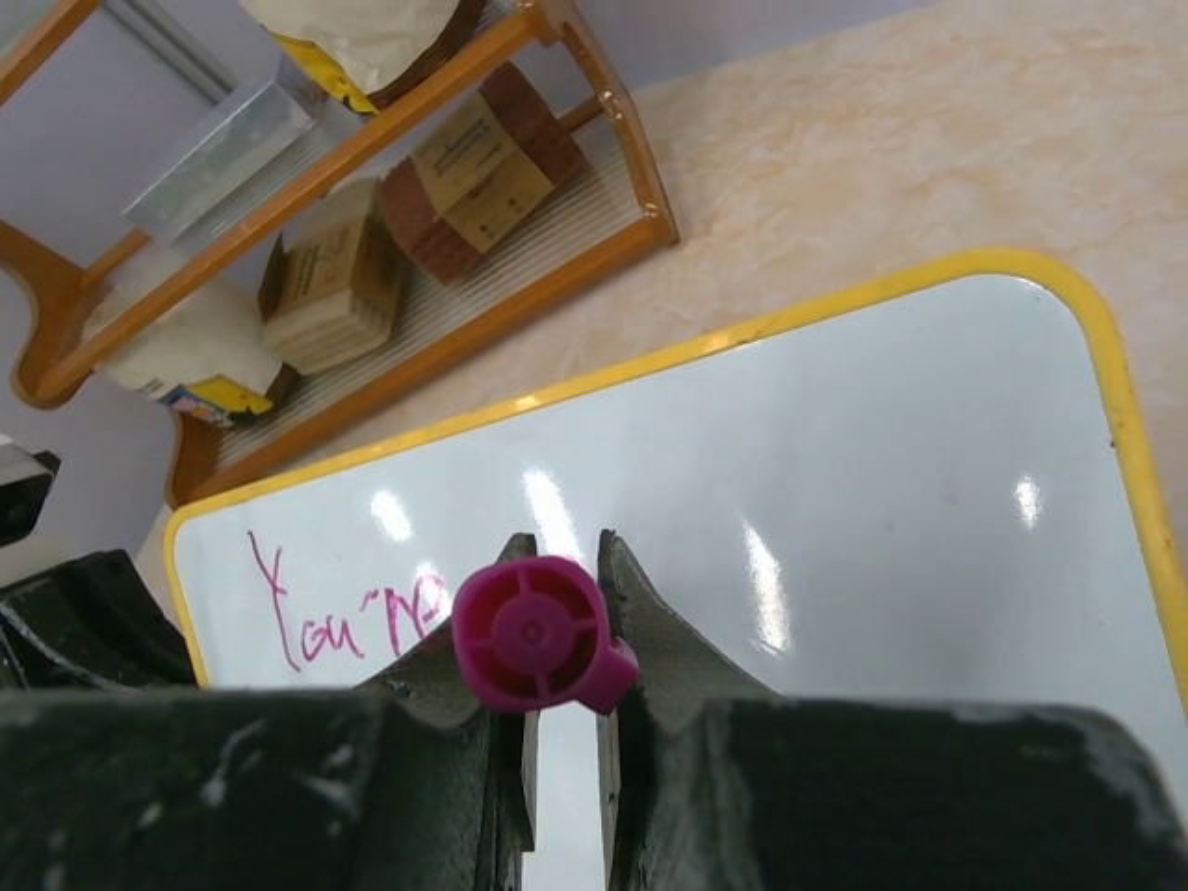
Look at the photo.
So which is further, the whiteboard or the magenta marker? Tell me briefly.
Answer:
The whiteboard.
Tell me if the magenta marker would slide into a 3 centimetres opening without touching the sides.
Answer:
yep
The whiteboard at (864, 481) from the magenta marker at (533, 645), distance? Give it in cm. Roughly is fine. Tell me briefly.
Answer:
Estimated: 12 centimetres.
